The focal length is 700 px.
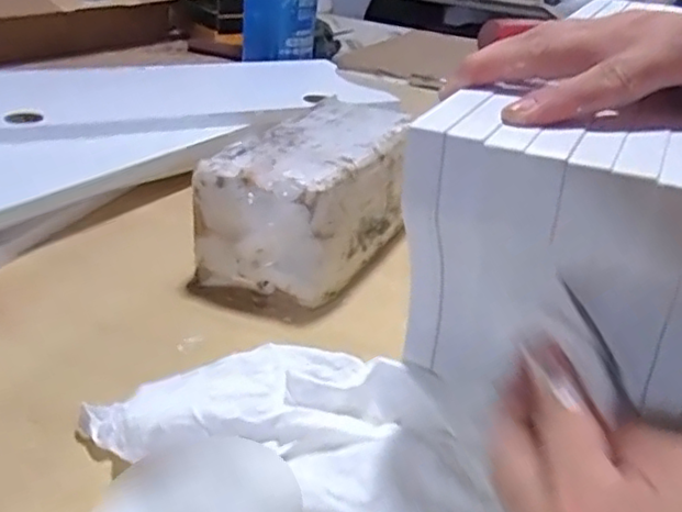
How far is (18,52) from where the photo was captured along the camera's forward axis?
1.055 m

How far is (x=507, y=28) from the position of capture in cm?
143.7

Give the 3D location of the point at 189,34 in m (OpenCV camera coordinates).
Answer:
(-0.272, -0.398, 1.244)

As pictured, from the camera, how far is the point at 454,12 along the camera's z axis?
2.180 metres

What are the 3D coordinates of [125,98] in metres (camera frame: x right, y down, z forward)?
(-0.259, -0.190, 0.831)

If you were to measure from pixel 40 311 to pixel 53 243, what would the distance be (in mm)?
90

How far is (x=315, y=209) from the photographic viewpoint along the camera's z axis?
18.26 inches

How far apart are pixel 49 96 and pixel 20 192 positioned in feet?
0.524

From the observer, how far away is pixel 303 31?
40.22 inches

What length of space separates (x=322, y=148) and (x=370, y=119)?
0.093 metres

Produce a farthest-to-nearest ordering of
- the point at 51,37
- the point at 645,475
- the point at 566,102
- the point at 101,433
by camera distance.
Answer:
the point at 51,37 > the point at 101,433 > the point at 566,102 > the point at 645,475

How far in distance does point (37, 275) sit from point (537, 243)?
39.2 centimetres

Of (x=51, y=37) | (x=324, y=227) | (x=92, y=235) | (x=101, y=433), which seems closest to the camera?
(x=101, y=433)

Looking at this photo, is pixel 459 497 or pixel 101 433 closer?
pixel 459 497

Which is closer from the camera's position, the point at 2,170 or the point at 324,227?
the point at 324,227

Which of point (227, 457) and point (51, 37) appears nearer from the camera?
point (227, 457)

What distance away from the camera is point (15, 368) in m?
0.430

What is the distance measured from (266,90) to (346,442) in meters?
0.703

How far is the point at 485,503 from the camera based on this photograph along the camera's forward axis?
30.9 centimetres

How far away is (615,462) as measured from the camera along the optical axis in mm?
241

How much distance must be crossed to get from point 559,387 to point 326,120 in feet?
1.215

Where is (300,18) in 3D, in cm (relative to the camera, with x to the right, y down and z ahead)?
(-5.9, -34.5, 101.0)

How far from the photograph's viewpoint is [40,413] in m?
0.391
